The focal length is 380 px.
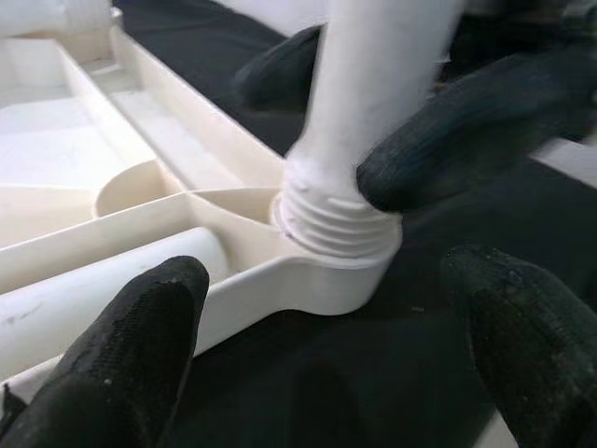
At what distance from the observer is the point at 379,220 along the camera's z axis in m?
0.144

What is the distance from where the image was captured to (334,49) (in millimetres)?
111

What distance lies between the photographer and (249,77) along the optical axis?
13.3 cm

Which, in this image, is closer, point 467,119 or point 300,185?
point 467,119

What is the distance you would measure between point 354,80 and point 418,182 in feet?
0.149

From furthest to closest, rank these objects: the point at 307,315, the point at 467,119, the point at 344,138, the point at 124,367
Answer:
1. the point at 307,315
2. the point at 344,138
3. the point at 467,119
4. the point at 124,367

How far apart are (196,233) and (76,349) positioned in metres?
0.105

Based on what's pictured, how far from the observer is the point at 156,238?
0.559ft

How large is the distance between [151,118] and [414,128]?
0.271 metres

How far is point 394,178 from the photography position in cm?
8.3

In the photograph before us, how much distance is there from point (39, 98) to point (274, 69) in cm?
26.4

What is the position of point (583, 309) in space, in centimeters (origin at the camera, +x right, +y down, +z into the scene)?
(5.1, 1.5, 6.7)

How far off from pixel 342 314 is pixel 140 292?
12.2 centimetres

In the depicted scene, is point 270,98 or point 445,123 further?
point 270,98

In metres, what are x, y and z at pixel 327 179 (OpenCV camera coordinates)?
(0.009, -0.016, 0.136)

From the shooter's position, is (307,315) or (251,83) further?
(307,315)

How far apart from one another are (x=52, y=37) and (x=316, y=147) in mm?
291

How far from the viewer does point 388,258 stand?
16.3 centimetres

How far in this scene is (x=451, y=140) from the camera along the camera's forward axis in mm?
84

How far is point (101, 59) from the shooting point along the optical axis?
342 millimetres

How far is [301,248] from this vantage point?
15.5 centimetres

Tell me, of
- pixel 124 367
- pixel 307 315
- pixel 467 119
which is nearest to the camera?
pixel 124 367

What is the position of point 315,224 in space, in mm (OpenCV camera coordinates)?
(5, 0, 147)
